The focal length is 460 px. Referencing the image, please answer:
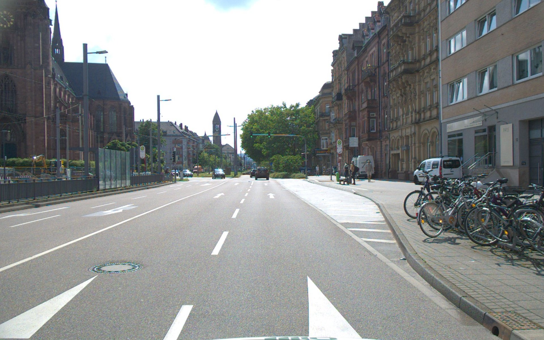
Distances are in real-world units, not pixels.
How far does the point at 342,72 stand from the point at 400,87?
31.9 metres

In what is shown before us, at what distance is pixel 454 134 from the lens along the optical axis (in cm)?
3388

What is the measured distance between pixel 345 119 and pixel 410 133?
2473cm

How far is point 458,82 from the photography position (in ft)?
107

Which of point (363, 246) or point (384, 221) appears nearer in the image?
point (363, 246)

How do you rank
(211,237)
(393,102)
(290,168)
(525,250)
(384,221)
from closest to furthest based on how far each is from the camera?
1. (525,250)
2. (211,237)
3. (384,221)
4. (393,102)
5. (290,168)

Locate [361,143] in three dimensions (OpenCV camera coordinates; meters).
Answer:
(11.33, -2.99, 60.82)

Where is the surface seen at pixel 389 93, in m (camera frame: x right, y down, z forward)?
(11.79, -7.35, 47.79)

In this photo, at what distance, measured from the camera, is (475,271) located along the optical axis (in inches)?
247

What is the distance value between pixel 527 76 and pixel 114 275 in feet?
79.2

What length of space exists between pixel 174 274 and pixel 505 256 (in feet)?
16.8

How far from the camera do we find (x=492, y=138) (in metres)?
27.8

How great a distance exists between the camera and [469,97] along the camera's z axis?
1189 inches

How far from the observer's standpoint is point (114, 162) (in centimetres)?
3297

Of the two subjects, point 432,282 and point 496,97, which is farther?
point 496,97

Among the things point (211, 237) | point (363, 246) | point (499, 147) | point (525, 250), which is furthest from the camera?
point (499, 147)

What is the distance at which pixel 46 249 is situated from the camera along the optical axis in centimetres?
863

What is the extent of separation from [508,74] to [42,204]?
81.9ft

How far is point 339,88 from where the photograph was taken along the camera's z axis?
7643 centimetres

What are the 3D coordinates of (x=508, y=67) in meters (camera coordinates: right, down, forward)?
(12.94, -5.30, 25.53)

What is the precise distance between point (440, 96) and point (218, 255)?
30.8 metres

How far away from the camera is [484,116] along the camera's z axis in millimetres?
28473
